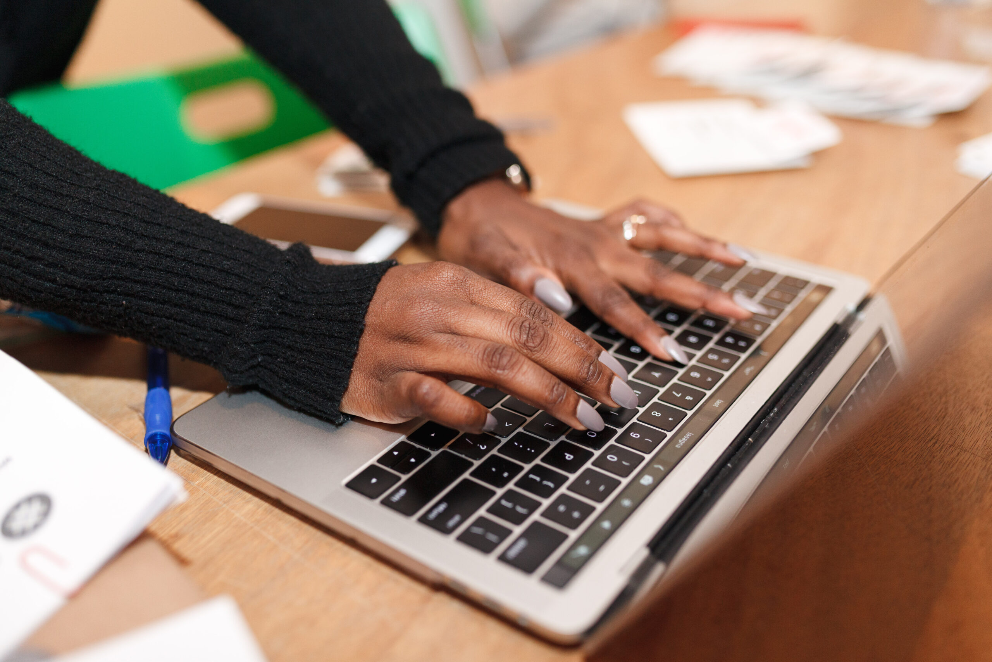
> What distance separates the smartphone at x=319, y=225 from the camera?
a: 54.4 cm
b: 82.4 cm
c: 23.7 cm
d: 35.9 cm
a
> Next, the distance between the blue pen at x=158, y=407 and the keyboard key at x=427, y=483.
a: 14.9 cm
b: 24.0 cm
a
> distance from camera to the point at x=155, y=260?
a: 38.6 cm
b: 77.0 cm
a
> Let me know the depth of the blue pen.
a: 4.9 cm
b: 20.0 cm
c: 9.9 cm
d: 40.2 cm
d
